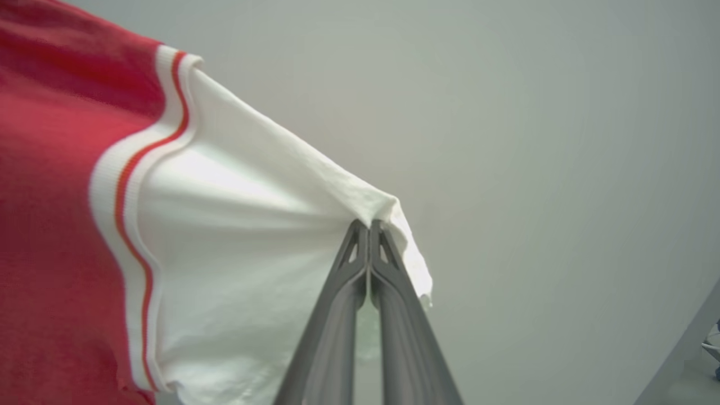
How far does pixel <629, 278> lie from the point of view of this shot?
27.4 cm, roughly.
Q: distance between pixel <510, 267> and pixel <629, 278>?
Around 11.9 cm.
From this vantage point, how far off is pixel <643, 266>?
It's 26.9 cm away.
the depth at pixel <527, 256>?
28.6 cm or so.
